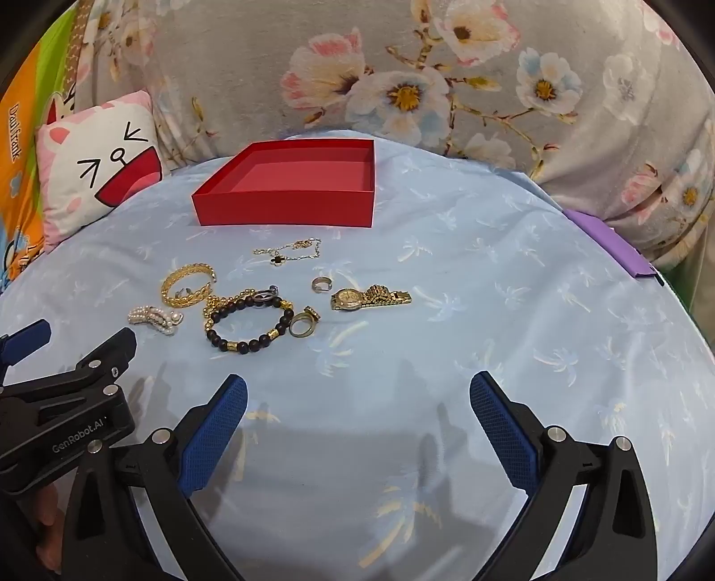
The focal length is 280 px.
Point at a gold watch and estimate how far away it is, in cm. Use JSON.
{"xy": [348, 299], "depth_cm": 21.8}
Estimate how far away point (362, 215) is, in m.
0.319
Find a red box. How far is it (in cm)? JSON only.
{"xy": [321, 182], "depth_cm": 42.1}
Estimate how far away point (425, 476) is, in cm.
12.0
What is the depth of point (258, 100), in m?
0.460
